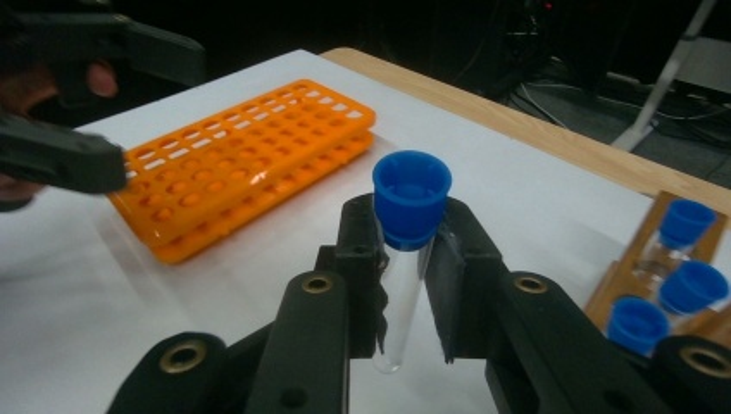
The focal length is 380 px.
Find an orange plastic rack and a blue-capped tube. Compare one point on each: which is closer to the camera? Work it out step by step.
Orange plastic rack: at (219, 169), depth ≈ 32.0 cm
Blue-capped tube: at (412, 176), depth ≈ 7.4 cm
Compare the depths: 7.4 < 32.0
Closer to the camera: blue-capped tube
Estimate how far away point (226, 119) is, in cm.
38.9
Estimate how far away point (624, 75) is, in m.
1.813
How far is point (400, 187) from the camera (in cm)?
7.5
